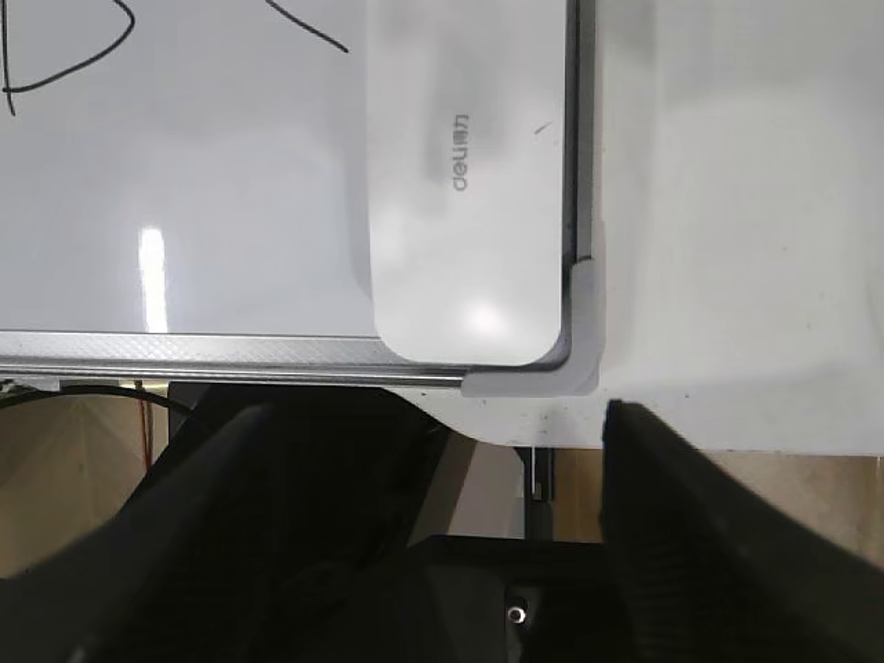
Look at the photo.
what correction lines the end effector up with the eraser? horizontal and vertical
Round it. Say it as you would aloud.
One centimetre right and two centimetres up.

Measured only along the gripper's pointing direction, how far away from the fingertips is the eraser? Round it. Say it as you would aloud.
Eleven centimetres.

